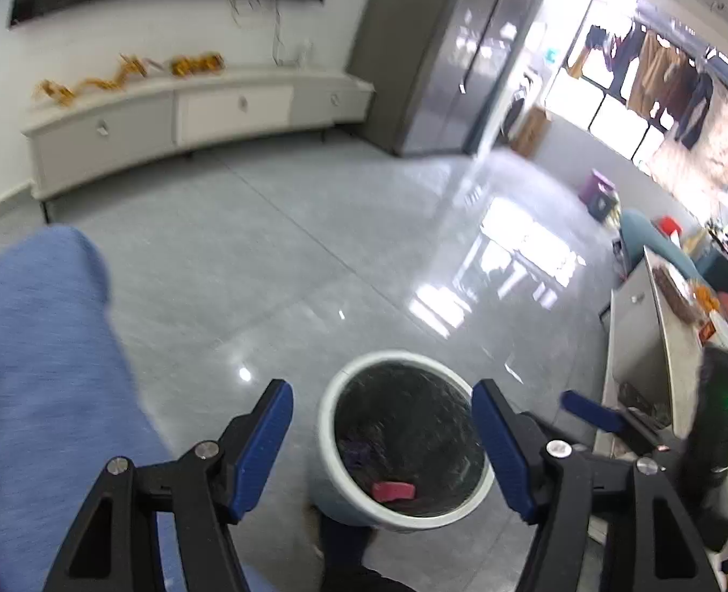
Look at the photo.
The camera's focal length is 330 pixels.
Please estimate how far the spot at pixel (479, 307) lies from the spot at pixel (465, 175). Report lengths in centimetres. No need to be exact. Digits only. 132
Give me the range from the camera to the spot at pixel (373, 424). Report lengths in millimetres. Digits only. 561
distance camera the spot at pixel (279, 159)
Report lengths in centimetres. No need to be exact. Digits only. 150
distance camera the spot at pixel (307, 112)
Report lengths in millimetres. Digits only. 1518
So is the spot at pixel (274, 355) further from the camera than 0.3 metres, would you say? yes
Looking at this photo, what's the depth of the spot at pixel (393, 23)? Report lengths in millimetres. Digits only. 1429
